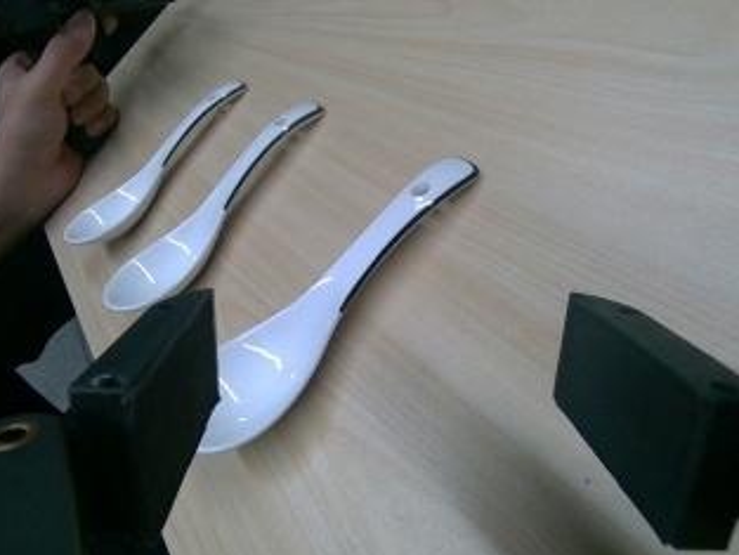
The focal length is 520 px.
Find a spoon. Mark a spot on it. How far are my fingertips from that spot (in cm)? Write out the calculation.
Where the fingertips would meet: pixel (377, 313), depth ≈ 11.2 cm
Spoon: pixel (109, 218), depth ≈ 28.6 cm
Forward = object depth - fingertip depth = 28.6 - 11.2 = 17.4 cm
Right of the fingertips ≈ -13.6 cm
Down from the fingertips ≈ -4.3 cm
Straight-line distance = √(forward² + right² + down²) = √(17.4² + (-13.6)² + (-4.3)²) = 22.5 cm
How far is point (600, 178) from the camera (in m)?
0.151
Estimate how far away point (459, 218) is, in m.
0.172
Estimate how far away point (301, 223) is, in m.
0.217
